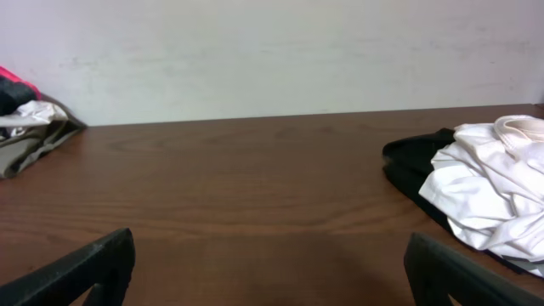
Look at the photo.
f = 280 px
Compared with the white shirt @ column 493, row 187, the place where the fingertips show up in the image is lower.
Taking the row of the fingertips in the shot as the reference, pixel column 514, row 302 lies below it.
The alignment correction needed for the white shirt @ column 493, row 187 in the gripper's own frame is 22.5 cm right and 7.6 cm down.
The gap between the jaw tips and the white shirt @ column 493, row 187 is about 29.0 cm.
